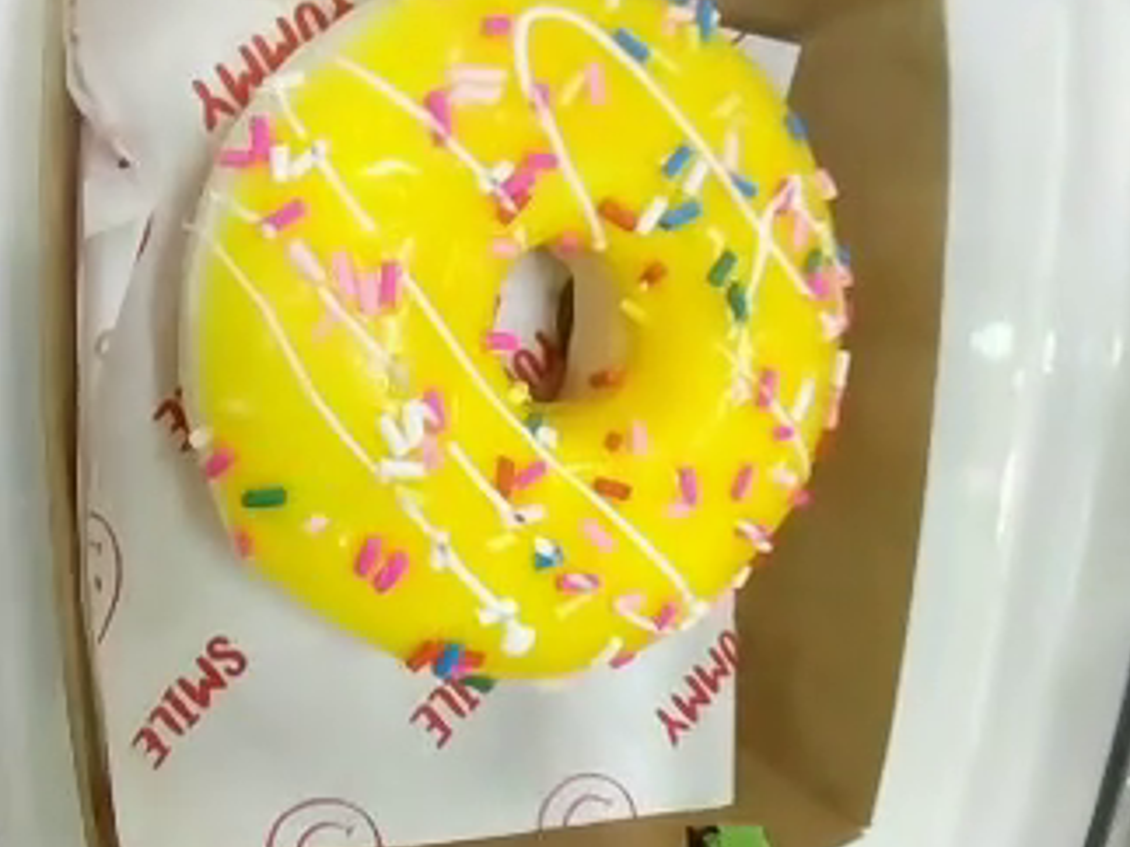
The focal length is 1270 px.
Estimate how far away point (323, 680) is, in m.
0.181
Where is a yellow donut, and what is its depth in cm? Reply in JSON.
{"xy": [505, 110], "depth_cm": 14.3}
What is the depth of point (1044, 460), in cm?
25.9
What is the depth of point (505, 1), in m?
0.144
